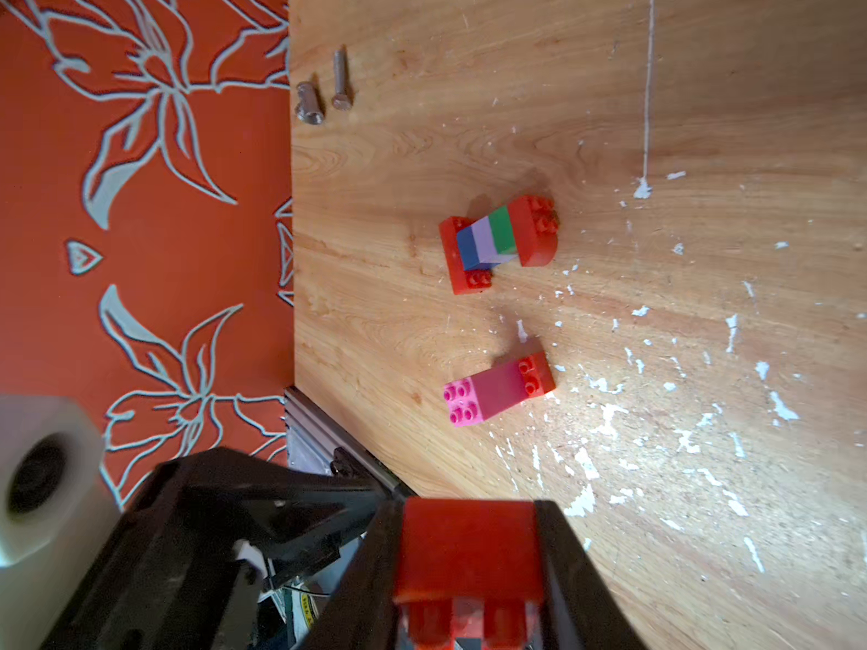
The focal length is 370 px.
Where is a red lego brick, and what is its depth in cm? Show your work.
Position in the image: (533, 218)
Edge pixels: (514, 235), (559, 225)
Size in the image = √((559 − 514)² + (235 − 225)²) = 46 px
Physical size ≈ 3.7 cm
Distance from the camera = focal length × physical size / size in the image = 370 × 3.7 / 46 = 29.8 cm
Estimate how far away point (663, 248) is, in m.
0.244
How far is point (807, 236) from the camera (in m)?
0.196
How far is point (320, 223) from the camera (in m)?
0.567
